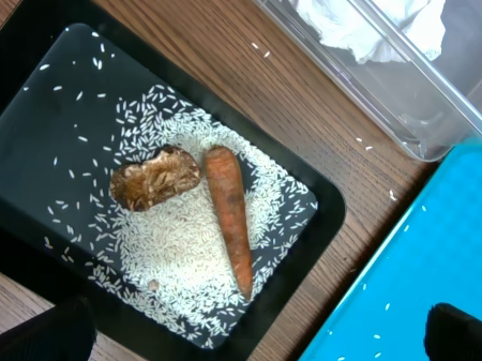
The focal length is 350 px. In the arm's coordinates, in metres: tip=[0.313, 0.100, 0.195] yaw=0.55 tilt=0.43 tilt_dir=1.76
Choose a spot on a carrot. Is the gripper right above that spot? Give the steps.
Carrot: at (228, 214)
Going straight down, the gripper lands at: (223, 225)
Offset right in the image ≈ 0.004 m
Offset up in the image ≈ 0.009 m
Image right, in the arm's axes = (cos(yaw), sin(yaw)) = (cos(0.55), sin(0.55)) = (0.853, 0.523)
Image up, in the arm's axes = (-sin(yaw), cos(yaw)) = (-0.523, 0.853)
Move = offset right × image right + offset up × image up = 0.004 × (0.853, 0.523) + 0.009 × (-0.523, 0.853) = (-0.001, 0.010) m
Target = tip + move = (0.313, 0.100) + (-0.001, 0.010) = (0.312, 0.110) m
Distance to move = √((-0.001)² + 0.010²) = 0.010 m
Lined up (within 0.02 m)? 0.010 < 0.02, so yes
